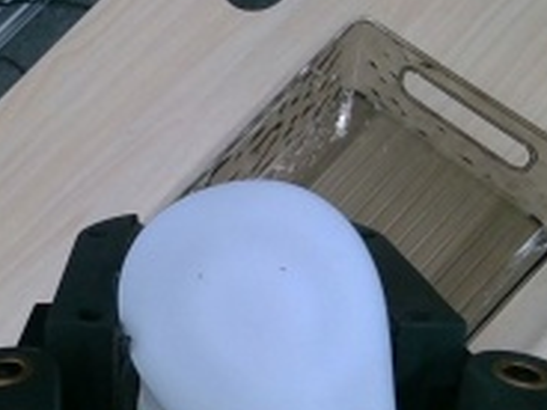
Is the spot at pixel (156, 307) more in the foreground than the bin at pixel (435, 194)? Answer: Yes.
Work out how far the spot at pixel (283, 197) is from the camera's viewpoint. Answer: ~9.2 cm.
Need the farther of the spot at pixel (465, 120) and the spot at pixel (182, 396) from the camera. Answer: The spot at pixel (465, 120).
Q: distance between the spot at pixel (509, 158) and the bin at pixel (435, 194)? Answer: ~4.9 cm.
